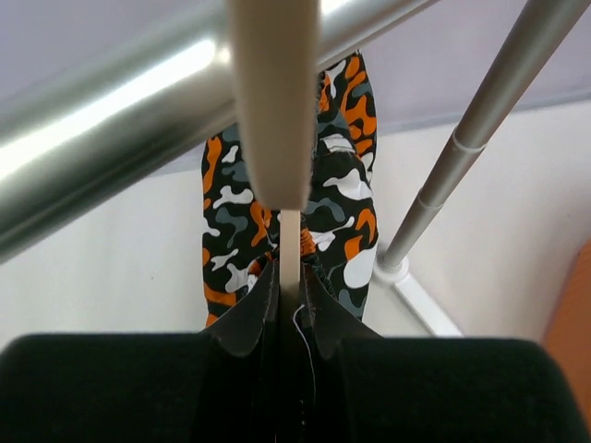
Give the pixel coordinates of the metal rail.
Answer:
(102, 120)

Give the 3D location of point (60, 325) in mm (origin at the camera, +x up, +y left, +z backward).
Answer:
(-153, 359, -541)

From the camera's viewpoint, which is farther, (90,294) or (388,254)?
(90,294)

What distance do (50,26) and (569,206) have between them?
0.775 meters

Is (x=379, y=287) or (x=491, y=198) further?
(x=491, y=198)

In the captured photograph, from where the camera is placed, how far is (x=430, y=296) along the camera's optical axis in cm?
53.5

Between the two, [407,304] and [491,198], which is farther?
[491,198]

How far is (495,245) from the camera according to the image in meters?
0.563

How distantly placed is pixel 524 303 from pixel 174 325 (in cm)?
52.0

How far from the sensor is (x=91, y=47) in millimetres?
437

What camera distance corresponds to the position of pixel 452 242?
568 mm

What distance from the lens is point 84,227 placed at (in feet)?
1.987

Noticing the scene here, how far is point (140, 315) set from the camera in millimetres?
543

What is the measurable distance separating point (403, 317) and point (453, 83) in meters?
0.401

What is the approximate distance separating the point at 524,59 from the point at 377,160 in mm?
483

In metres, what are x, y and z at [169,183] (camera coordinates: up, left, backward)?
(0.073, 0.225, -0.633)

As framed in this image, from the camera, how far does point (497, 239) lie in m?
0.567

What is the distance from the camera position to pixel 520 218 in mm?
580

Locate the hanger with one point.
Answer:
(274,101)
